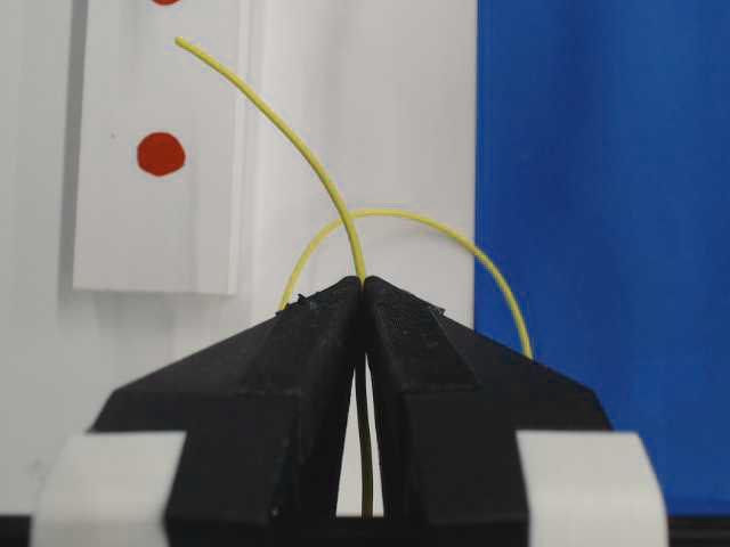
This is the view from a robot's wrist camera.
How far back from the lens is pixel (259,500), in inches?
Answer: It's about 2.4 in away.
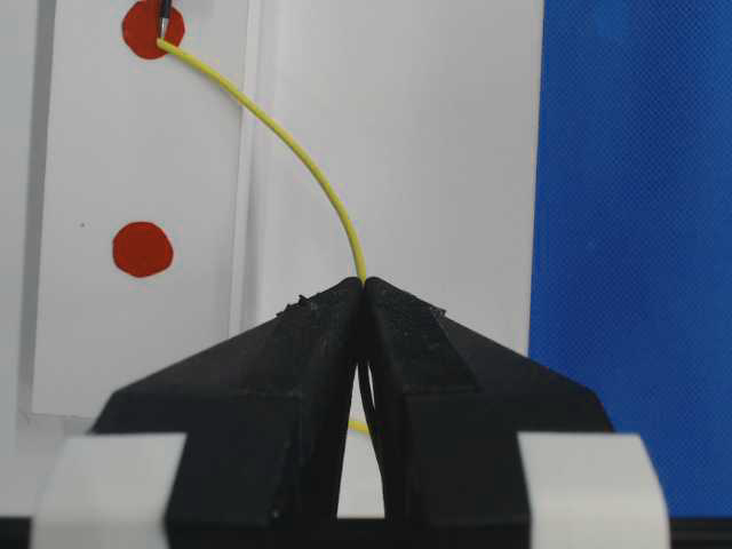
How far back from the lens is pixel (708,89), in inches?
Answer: It's about 8.6 in away.
